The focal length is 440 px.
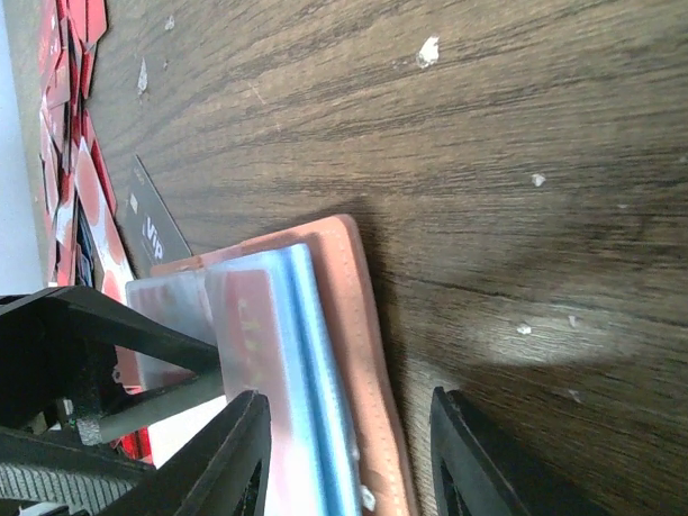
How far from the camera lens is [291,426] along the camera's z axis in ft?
0.378

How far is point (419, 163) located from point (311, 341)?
50mm

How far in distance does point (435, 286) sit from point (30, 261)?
730 mm

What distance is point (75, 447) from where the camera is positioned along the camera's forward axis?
0.347 ft

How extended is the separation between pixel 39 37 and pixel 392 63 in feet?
1.292

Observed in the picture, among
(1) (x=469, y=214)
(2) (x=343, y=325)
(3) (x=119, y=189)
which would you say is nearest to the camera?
(1) (x=469, y=214)

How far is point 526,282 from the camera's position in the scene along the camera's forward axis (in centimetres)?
8.0

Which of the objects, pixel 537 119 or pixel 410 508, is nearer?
pixel 537 119

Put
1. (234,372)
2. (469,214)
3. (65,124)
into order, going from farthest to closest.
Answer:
(65,124), (234,372), (469,214)

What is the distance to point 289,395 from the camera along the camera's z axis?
0.113 meters

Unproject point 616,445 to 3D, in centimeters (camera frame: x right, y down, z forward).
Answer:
(4.5, 3.1, 7.2)

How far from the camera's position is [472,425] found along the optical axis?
0.250ft

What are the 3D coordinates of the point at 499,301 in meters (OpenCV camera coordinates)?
(0.030, 0.008, 0.084)

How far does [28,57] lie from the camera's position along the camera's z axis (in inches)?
18.15

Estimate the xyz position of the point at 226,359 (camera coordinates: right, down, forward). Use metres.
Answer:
(-0.040, 0.034, 0.147)

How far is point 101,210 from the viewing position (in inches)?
11.80

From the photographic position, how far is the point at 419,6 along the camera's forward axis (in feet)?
0.293

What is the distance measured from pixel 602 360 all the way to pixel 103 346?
17.3 centimetres

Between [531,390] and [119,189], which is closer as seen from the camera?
[531,390]

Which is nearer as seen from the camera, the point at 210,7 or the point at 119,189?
the point at 210,7

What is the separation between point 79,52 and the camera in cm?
28.6

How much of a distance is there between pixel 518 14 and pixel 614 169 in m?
0.031

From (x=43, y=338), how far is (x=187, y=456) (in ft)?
0.434
